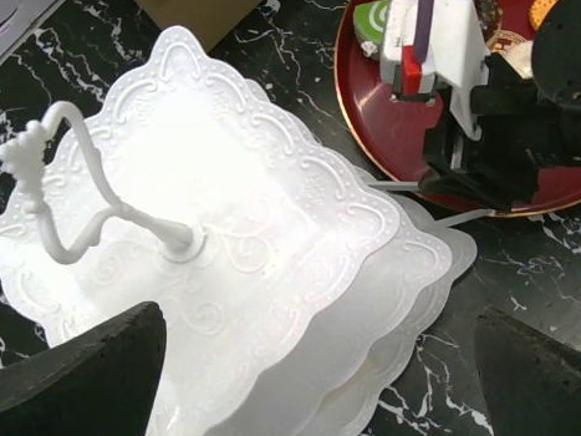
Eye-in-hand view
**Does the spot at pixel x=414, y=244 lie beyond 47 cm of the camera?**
No

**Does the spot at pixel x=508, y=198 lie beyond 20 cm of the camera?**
Yes

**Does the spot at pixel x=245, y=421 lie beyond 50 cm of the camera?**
No

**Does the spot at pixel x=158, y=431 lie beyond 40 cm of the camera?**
No

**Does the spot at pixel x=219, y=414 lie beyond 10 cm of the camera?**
Yes

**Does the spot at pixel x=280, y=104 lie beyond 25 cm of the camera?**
Yes

